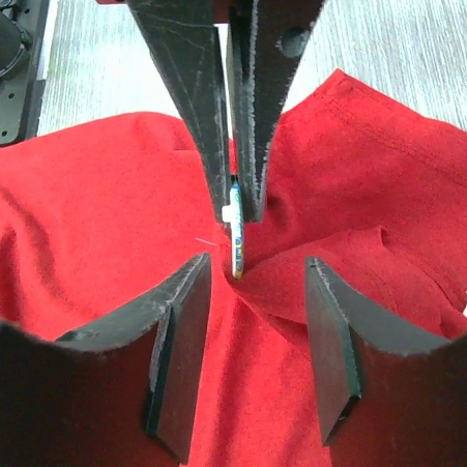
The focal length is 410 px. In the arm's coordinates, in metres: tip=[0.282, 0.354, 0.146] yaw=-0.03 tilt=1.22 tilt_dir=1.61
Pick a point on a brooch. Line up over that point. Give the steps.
Brooch: at (237, 243)
Where the gripper would land: (294, 308)
Gap right in the image ≈ -0.005 m
Gap up in the image ≈ 0.008 m
Image right, in the arm's axes = (cos(yaw), sin(yaw)) = (cos(-0.03), sin(-0.03)) = (1.000, -0.030)
Image up, in the arm's axes = (-sin(yaw), cos(yaw)) = (0.030, 1.000)
Move = gap right × image right + gap up × image up = -0.005 × (1.000, -0.030) + 0.008 × (0.030, 1.000) = (-0.005, 0.008) m
Goal = tip + move = (0.282, 0.354) + (-0.005, 0.008) = (0.277, 0.362) m
Length of the move = √((-0.005)² + 0.008²) = 0.009 m
Already lined up (within 0.02 m)? 0.009 < 0.02, so yes
